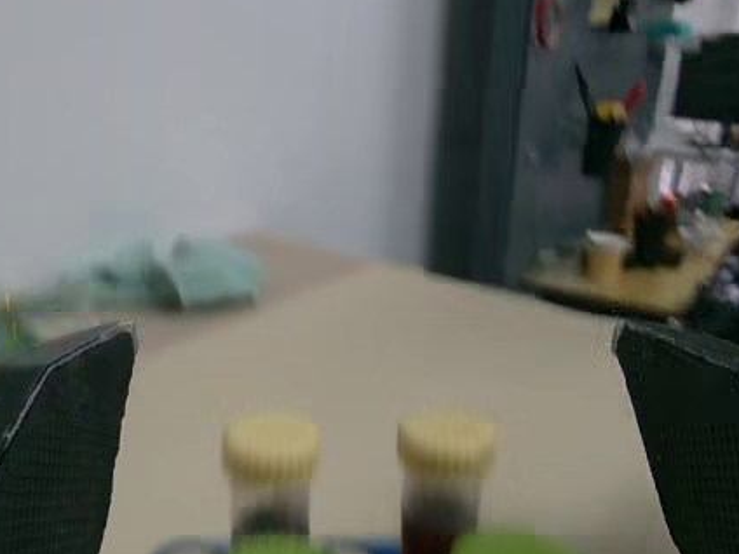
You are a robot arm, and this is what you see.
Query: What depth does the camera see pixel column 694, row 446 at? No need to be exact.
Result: The depth is 8 centimeters.
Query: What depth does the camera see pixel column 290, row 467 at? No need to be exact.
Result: The depth is 22 centimeters.
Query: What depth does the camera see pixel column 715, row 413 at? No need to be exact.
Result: The depth is 8 centimeters.
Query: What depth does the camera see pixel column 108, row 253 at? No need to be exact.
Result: The depth is 73 centimeters.
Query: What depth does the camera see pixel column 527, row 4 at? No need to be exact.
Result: The depth is 107 centimeters.
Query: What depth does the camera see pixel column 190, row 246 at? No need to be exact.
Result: The depth is 68 centimeters.
